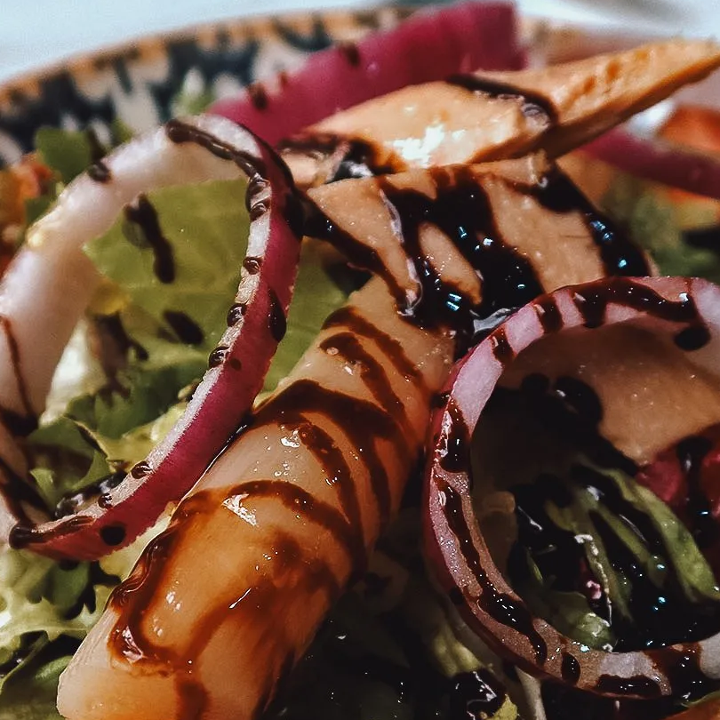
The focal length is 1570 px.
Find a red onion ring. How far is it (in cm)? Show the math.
Location: (60, 308)
Edge pixels: (2, 542), (244, 130)
Span in the image = sqrt((244 - 2)^2 + (542 - 130)^2) = 478 px
True span: about 7.3 cm
Distance = focal length * true span / span in the image = 1570 * 7.3 / 478 = 24.0 cm
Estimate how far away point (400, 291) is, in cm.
22.7
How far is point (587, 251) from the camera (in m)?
0.23
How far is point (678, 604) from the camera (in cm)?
23.2
